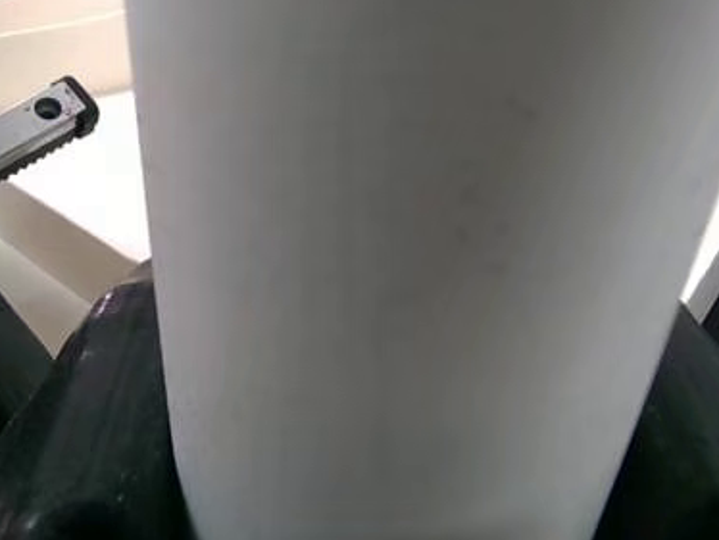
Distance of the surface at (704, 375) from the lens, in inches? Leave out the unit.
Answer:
2.6
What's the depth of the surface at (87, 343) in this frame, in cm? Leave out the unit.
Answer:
6.5
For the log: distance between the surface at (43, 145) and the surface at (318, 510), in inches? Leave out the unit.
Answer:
4.4
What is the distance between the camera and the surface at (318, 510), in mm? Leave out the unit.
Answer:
58
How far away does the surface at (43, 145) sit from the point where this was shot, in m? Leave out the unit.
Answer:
0.143
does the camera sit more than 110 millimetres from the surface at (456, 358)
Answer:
No
